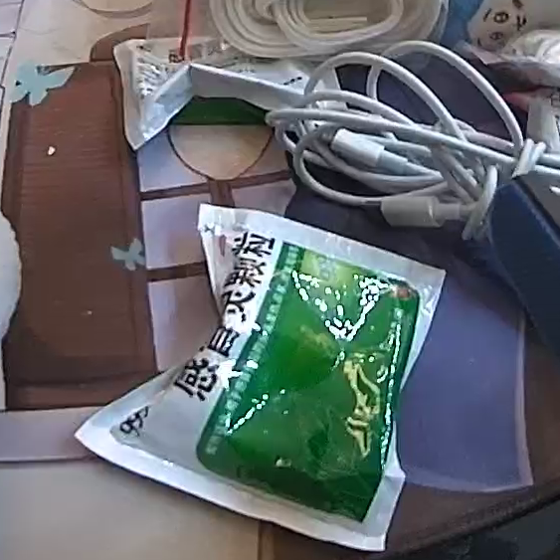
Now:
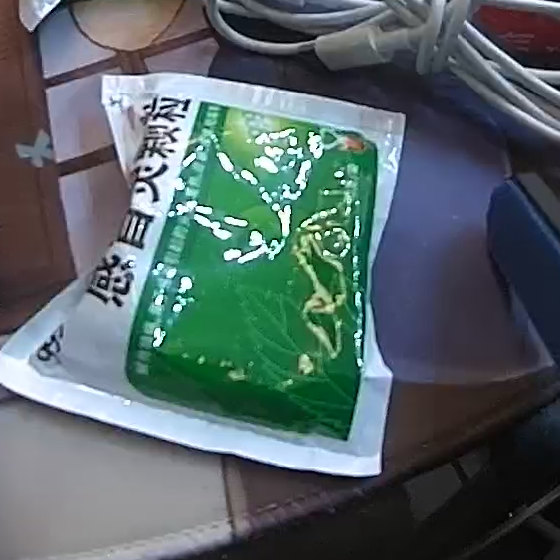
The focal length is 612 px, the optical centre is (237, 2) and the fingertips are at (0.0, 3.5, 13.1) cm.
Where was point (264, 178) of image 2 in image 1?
[330, 313]
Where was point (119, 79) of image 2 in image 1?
[213, 209]
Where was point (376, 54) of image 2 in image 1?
[431, 220]
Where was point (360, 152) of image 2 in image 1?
[406, 299]
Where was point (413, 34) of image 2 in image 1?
[465, 209]
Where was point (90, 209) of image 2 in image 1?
[174, 313]
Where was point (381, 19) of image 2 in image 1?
[439, 189]
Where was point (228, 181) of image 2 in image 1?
[301, 312]
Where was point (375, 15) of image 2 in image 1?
[434, 184]
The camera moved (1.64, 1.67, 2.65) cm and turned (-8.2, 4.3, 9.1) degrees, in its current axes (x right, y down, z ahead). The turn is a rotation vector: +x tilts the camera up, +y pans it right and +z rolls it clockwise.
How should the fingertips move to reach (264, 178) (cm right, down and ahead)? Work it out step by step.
In image 1: (330, 313)
Lens distortion: too large to triangulate
Depth ~ 11.7 cm
Right of the camera = (x - centre x) * depth / focal length = (264 - 237) * 11.7 / 612 = 0.5 cm
Down from the camera = (y - centre y) * depth / focal length = (178 - 2) * 11.7 / 612 = 3.4 cm
From the fingertips = (right, down, depth) - fingertips = (0.5, 3.4, 11.7) - (0.0, 3.5, 13.1) = (0.5, -0.1, -1.4) cm
Would the fingertips close on that exact spot? yes
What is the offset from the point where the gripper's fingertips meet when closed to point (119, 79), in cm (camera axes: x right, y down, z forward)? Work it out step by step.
In image 1: (213, 209)
Lens distortion: small
Without the rotation = (213, 209) rotated by (8.2, -4.3, -9.1) degrees = (194, 121)
Disparity in x = 194 - 119 = 75 px
Pixels from centre = 194 - 237 = -43 px
Depth = (focal length * move right - pixels from centre * move ahead) / disparity = (612 * 1.64 - (-43) * 2.65) / 75 = (1003.68 - (-113.95)) / 75 = 1117.63 / 75 = 14.9 cm
Right of the camera = (x - centre x) * depth / focal length = (119 - 237) * 14.9 / 612 = -2.9 cm
Down from the camera = (y - centre y) * depth / focal length = (79 - 2) * 14.9 / 612 = 1.9 cm
From the fingertips = (right, down, depth) - fingertips = (-2.9, 1.9, 14.9) - (0.0, 3.5, 13.1) = (-2.9, -1.6, 1.8) cm
Would the fingertips close on that exact spot? no
